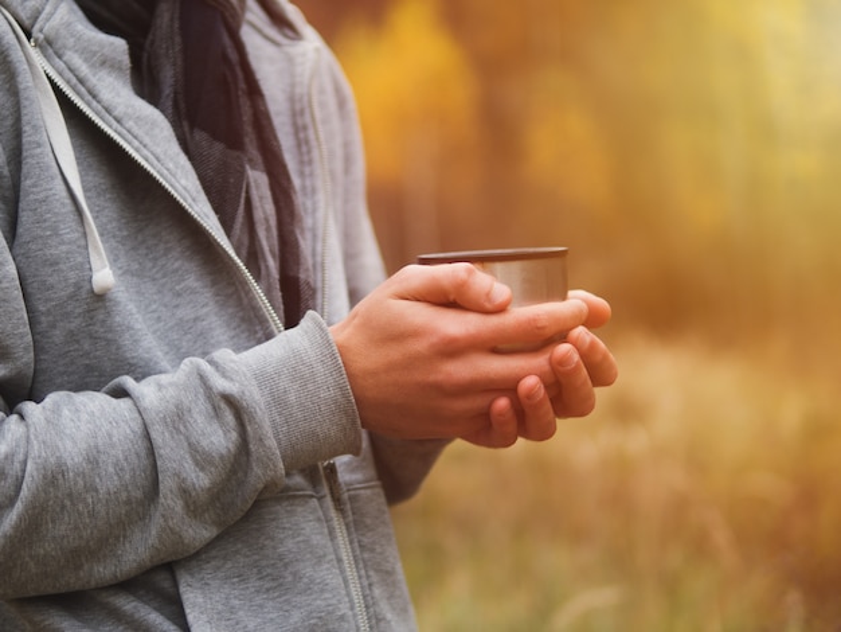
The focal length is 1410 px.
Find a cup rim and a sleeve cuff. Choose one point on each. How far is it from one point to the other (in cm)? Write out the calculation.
Cup rim: at (493, 254), depth ≈ 90.7 cm
Sleeve cuff: at (305, 394), depth ≈ 89.7 cm
Offset in the image plane ≈ 15.0 cm
Depth offset = 90.7 - 89.7 = 1.0 cm
Distance = √(offset in the image plane² + depth offset²) = √(15.0² + 1.0²) = 15.0 cm
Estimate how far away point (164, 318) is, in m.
0.958
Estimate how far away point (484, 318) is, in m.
0.896
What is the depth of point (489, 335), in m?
0.896
